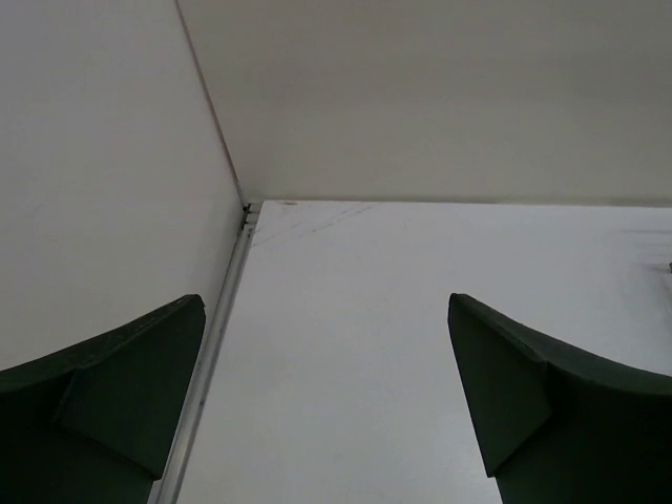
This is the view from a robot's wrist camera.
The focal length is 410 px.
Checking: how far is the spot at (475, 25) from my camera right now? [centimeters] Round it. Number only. 57
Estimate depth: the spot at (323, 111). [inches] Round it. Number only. 27
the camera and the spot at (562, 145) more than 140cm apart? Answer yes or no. no
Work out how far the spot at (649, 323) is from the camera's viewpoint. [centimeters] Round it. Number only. 63
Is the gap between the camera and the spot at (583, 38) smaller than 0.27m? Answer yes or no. no
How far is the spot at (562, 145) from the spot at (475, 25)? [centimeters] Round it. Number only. 27
